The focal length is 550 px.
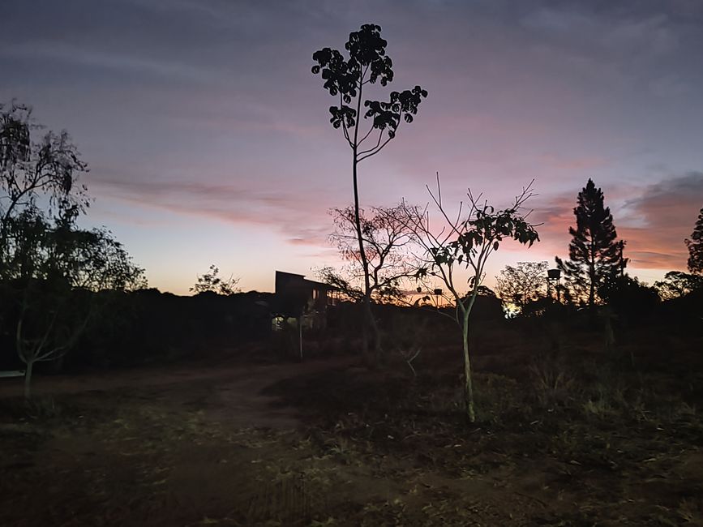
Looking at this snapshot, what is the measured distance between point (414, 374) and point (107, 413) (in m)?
7.17

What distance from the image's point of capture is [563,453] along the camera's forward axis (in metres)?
7.03

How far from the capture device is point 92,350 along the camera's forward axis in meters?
21.5

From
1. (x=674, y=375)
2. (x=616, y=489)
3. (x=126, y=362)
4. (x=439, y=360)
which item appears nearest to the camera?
(x=616, y=489)

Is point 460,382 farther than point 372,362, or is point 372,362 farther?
point 372,362

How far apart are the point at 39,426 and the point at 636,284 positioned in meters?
25.4

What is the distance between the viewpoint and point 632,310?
2572cm

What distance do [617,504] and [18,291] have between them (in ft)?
32.3

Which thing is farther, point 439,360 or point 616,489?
point 439,360

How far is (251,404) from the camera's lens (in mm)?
12693

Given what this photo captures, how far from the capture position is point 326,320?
1155 inches

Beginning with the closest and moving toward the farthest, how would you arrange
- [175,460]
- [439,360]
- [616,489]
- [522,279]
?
1. [616,489]
2. [175,460]
3. [439,360]
4. [522,279]

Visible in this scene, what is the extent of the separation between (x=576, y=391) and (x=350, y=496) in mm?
6301

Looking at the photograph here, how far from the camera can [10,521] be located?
5.46 metres

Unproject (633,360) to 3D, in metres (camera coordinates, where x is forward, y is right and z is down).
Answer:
(12.94, 6.75, 2.32)

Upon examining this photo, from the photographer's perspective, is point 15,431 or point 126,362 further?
point 126,362

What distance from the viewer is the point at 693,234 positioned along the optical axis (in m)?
37.1

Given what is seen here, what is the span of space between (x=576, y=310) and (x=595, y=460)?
22.9 meters

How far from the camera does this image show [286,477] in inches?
269

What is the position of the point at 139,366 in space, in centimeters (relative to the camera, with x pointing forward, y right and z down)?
(2173, -814, 398)

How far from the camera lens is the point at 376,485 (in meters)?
6.36

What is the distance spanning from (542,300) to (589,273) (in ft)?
43.8

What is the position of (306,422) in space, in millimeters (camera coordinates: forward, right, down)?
(10341, -831, 2960)
